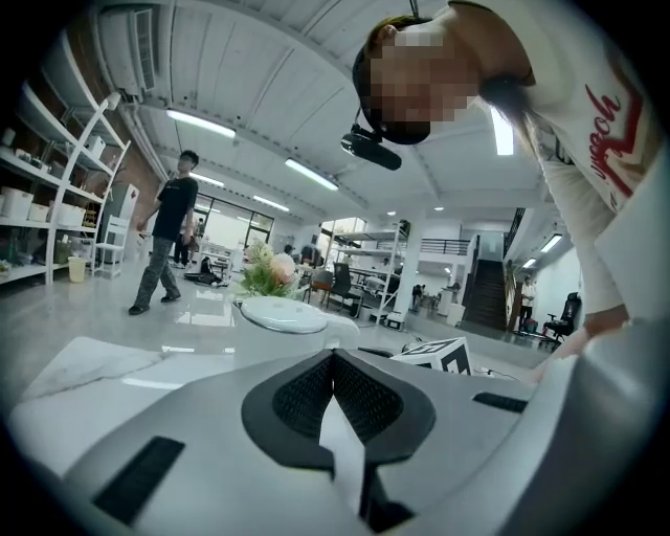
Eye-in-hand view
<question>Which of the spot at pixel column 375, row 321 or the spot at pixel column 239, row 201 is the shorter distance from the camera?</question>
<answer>The spot at pixel column 375, row 321</answer>
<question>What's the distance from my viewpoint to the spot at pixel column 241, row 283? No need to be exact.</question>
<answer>Approximately 0.4 m</answer>
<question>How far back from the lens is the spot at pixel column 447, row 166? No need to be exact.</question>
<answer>Approximately 2.2 m</answer>
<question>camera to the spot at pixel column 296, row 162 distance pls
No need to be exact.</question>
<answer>Approximately 2.6 m</answer>
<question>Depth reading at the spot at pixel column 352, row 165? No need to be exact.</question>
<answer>Approximately 2.5 m</answer>
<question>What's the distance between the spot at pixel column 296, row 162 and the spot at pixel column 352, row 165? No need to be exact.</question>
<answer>Approximately 1.0 m</answer>
